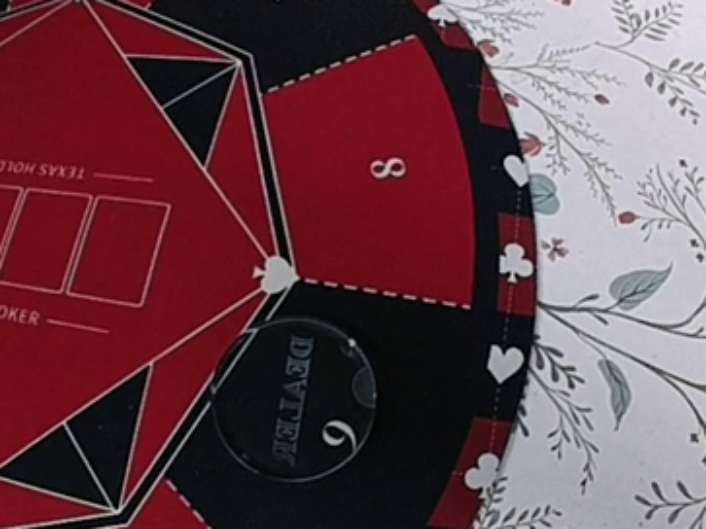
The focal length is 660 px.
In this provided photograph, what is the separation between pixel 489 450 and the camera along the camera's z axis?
23.1 cm

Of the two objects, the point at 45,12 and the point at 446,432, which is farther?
the point at 45,12

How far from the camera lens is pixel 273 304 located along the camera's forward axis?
0.253m

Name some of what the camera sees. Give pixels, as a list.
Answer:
- clear dealer button (294, 399)

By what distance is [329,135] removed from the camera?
0.280 metres

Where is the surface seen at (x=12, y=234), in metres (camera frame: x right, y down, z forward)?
(-0.150, -0.016, 0.267)

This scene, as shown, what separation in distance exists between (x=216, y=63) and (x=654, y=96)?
207mm

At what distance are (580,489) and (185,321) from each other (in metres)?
0.163

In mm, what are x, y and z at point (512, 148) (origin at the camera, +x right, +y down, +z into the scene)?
(68, -50, 277)

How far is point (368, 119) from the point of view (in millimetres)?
283

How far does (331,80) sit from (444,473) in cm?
17.5

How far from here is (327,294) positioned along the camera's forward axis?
0.832 feet

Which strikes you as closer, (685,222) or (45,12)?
(685,222)

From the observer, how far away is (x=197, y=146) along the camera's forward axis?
0.916ft

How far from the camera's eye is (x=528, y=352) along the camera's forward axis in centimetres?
24.4

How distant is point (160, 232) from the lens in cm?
26.5

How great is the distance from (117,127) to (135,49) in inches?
1.81

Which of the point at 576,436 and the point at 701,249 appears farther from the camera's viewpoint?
the point at 701,249
